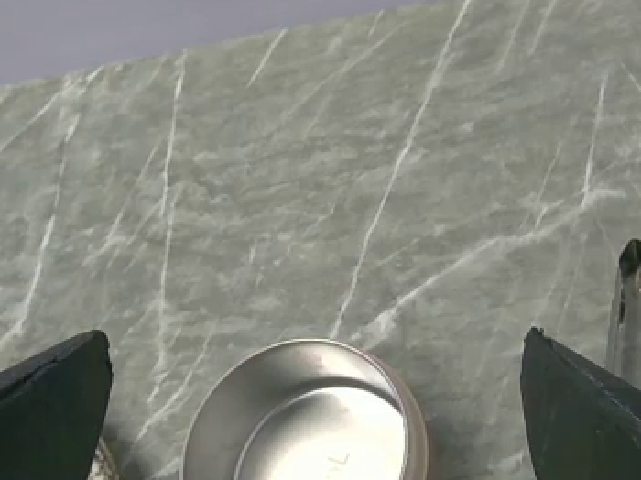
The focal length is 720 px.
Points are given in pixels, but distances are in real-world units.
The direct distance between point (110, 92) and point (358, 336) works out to 346 millimetres.
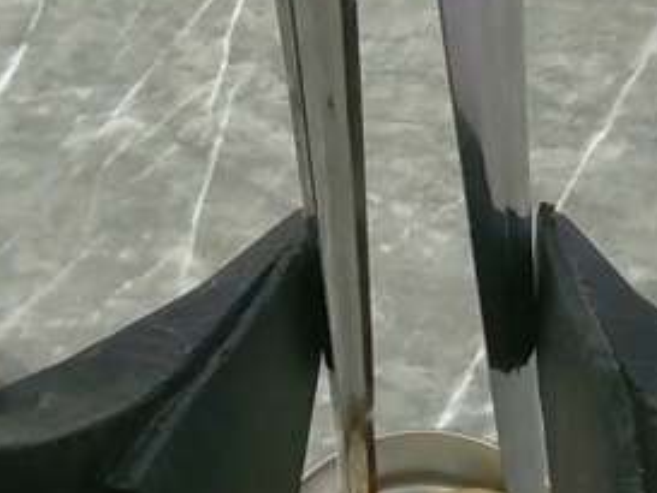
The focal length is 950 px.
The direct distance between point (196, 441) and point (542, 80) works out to 371 millimetres.
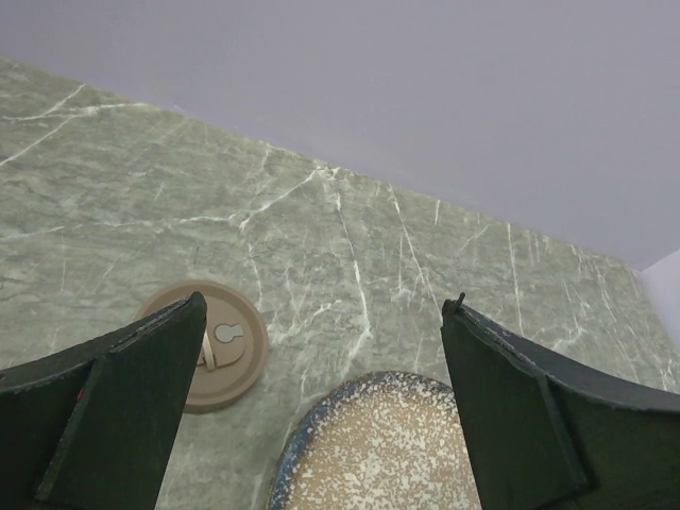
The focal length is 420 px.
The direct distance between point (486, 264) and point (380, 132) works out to 250 millimetres.
